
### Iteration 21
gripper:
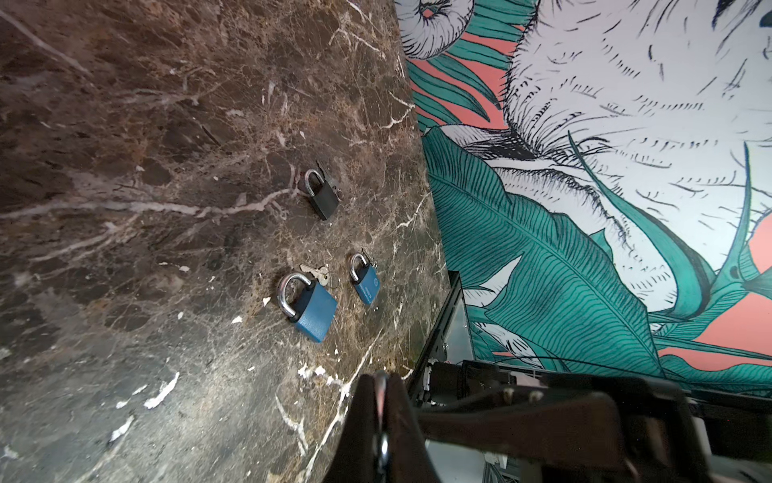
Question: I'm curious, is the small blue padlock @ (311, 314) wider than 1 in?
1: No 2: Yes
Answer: 2

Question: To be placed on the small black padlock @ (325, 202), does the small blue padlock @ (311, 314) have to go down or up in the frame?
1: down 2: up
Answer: 2


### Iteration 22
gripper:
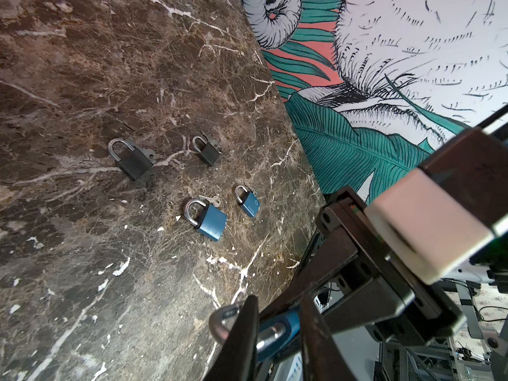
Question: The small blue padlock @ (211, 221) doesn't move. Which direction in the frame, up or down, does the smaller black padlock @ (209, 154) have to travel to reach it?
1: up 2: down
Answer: 2

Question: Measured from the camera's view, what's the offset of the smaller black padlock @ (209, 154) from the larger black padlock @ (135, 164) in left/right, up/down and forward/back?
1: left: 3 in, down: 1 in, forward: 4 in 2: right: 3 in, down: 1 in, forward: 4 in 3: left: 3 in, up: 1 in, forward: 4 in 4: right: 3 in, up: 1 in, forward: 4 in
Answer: 4

